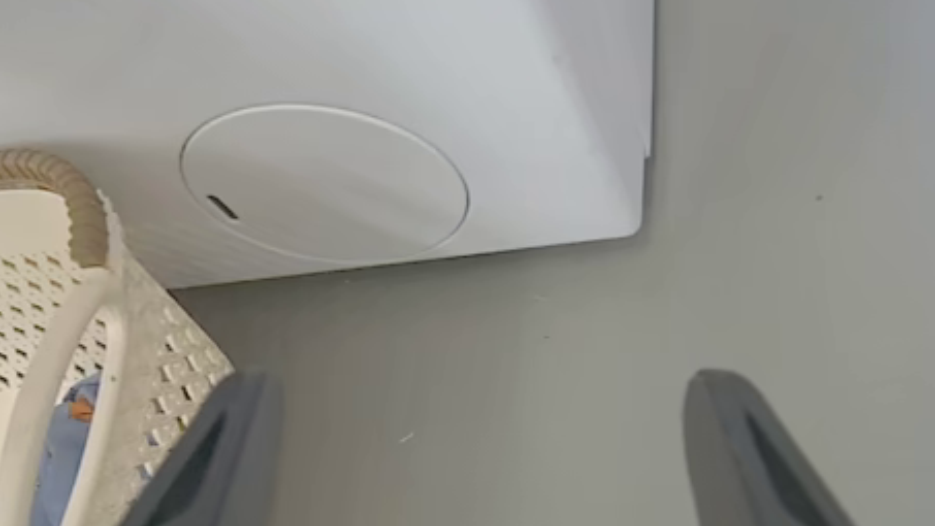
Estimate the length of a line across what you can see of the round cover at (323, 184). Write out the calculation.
Physical size ≈ 10.7 cm
Opposite edges: (181, 151), (466, 218)
Apparent size = √((466 − 181)² + (218 − 151)²) = 293 px
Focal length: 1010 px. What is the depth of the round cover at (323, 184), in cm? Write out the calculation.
Depth = focal length × physical size / apparent size = 1010 × 10.7 / 293 = 36.9 cm
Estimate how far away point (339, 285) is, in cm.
45.5
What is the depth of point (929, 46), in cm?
39.6
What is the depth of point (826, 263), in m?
0.368
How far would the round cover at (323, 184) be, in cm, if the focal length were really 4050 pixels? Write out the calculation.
Depth = focal length × physical size / apparent size = 4050 × 10.7 / 293 = 147.9 cm
